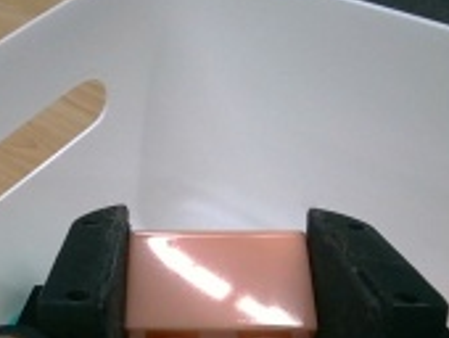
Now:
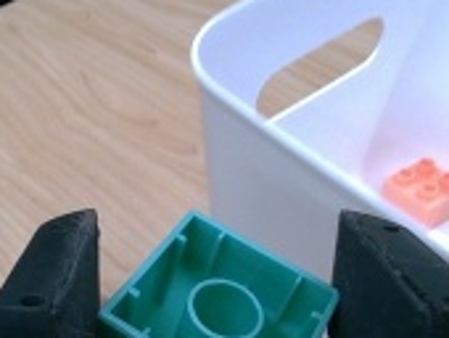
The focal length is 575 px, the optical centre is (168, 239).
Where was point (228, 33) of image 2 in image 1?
out of view
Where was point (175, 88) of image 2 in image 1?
out of view
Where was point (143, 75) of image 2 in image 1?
out of view
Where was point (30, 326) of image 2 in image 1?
on the gripper
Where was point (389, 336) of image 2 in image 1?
on the gripper
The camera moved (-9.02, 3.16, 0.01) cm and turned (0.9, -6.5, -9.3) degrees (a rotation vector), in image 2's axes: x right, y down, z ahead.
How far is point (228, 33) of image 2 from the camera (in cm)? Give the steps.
Match in image 1: out of view, so can't triangulate
Depth ≈ 21.1 cm
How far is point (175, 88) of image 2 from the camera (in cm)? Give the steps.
Match in image 1: out of view, so can't triangulate
Depth ≈ 43.2 cm
